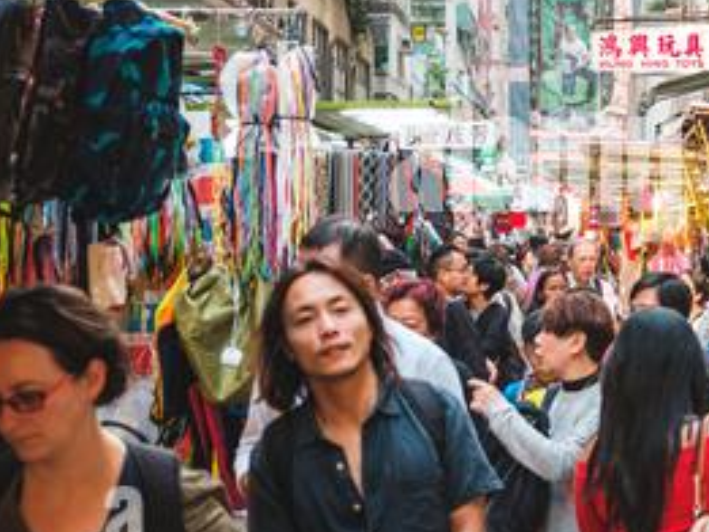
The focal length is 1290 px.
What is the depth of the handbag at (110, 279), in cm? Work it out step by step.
Endpoints: (107, 240), (109, 310)
Physical span ≈ 26.0 cm
Span in pixels = √((109 − 107)² + (310 − 240)²) = 70 px
Distance = focal length × physical span / span in pixels = 1290 × 26.0 / 70 = 479.1 cm
